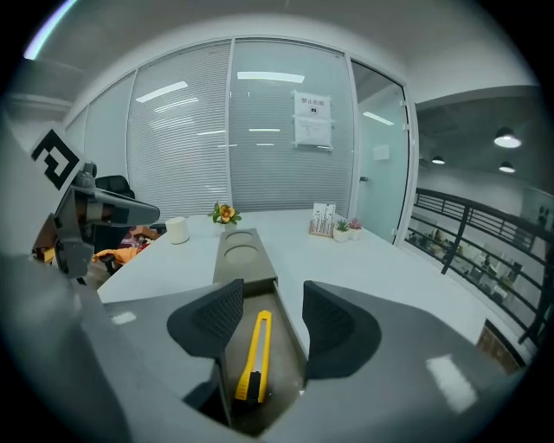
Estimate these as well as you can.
Question: What distance separates the point at (235, 155) from the camera (meters)?
Answer: about 0.938 m

Question: What distance separates the point at (265, 306) from the camera (meters)?
Answer: about 0.219 m

Question: What distance separates the point at (379, 283) from the camera (meters)?
Answer: about 0.251 m

Question: What distance separates the point at (250, 324) from the camera (meters)?
Answer: about 0.184 m

Question: What distance separates the point at (383, 154) from the camera (meters)?
Answer: about 1.322 m

Question: What distance separates the point at (344, 227) from the camera (meters)?
Answer: about 0.454 m

